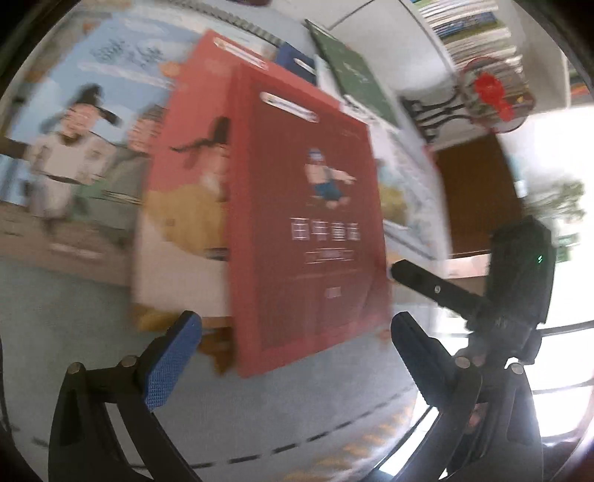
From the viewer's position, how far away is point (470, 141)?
51.1 centimetres

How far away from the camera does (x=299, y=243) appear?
159 mm

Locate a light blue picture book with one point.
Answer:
(74, 129)

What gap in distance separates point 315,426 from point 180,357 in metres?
0.163

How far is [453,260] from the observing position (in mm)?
520

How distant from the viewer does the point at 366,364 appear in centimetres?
22.1

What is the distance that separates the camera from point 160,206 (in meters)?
0.102

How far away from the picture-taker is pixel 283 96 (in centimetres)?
16.4

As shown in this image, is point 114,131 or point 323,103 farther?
point 323,103

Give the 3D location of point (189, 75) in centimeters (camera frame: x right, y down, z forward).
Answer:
(-7.2, -11.9, 11.2)

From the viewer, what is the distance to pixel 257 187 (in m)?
0.141

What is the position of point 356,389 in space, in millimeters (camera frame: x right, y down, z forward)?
(68, 154, 206)

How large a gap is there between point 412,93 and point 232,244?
60.9cm

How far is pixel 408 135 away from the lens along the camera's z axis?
41.8 centimetres

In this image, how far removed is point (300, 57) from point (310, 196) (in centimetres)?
20.6

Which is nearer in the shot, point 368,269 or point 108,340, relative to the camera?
point 108,340

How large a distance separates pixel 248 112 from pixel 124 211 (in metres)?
0.107

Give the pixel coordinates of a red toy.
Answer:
(489, 92)

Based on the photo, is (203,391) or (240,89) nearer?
(203,391)
